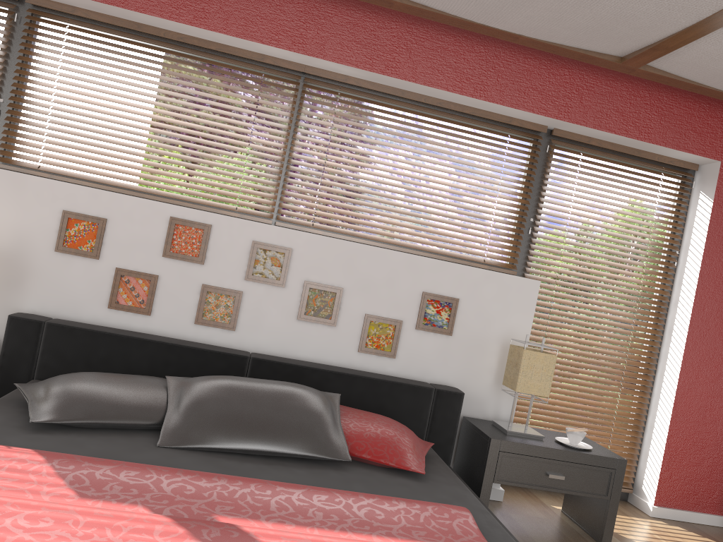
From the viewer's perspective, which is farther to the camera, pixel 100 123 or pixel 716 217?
pixel 716 217

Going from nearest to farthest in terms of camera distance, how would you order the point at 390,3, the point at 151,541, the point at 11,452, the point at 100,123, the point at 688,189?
the point at 151,541 → the point at 11,452 → the point at 390,3 → the point at 100,123 → the point at 688,189

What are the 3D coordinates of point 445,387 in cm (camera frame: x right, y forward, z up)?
(42, 315, -58)

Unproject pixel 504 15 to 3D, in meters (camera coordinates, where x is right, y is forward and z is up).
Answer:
(0.66, 2.89, 1.18)

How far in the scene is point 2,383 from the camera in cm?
277

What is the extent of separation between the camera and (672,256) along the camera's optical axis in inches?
151

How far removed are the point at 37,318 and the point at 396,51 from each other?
7.20ft

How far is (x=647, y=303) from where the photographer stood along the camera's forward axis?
3.85 meters

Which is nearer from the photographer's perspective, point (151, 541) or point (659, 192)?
point (151, 541)

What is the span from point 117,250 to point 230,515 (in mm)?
1727

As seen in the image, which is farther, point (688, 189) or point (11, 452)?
point (688, 189)

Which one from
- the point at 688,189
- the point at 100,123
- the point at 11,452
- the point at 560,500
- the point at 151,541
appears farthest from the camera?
the point at 688,189

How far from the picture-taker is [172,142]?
3299 mm

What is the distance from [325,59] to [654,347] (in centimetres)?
258

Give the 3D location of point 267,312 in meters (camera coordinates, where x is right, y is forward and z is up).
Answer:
(-0.47, 3.14, -0.21)

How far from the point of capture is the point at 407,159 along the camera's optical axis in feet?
11.7

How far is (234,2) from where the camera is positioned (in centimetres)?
317

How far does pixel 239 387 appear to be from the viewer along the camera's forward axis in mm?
2446

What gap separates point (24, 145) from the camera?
10.4 feet

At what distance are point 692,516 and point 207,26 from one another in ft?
12.6

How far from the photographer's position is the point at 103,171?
130 inches

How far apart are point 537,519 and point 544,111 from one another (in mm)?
2162

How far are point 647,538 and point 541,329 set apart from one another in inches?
47.3
